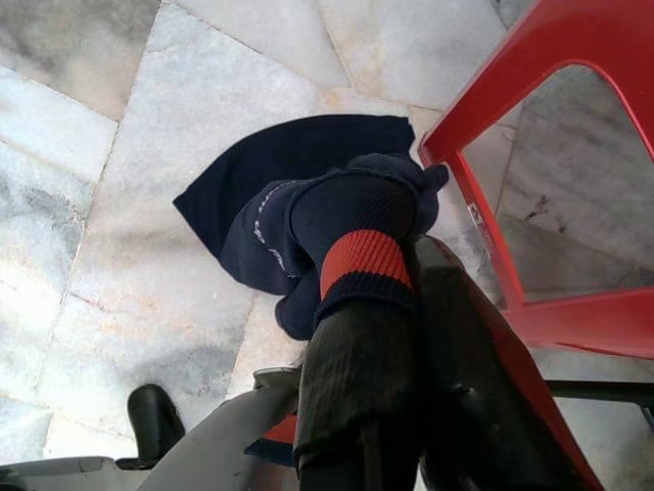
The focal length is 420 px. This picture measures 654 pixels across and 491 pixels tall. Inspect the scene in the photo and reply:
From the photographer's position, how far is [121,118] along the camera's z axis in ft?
2.282

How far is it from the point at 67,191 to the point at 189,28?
1.129ft

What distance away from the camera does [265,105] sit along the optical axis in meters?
0.673

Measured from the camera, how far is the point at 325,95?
667mm

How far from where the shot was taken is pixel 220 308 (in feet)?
2.141

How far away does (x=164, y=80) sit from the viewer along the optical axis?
2.273 ft

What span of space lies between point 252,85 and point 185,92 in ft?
0.377

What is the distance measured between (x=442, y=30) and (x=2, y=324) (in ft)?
2.859

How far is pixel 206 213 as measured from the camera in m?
0.663

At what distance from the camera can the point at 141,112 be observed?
2.272 feet

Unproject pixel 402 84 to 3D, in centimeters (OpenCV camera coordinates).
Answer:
(11.8, -25.0, 66.0)

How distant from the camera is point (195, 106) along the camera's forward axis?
2.241ft

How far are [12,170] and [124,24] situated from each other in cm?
31.7

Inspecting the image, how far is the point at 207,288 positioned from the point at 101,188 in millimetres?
251

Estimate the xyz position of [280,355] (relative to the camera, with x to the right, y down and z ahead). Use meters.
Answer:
(-0.075, 0.179, 0.648)

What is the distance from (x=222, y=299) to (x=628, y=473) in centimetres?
65.4

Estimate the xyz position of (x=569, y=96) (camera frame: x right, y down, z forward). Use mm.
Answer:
(379, -227, 647)

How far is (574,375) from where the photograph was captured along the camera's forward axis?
64.3cm
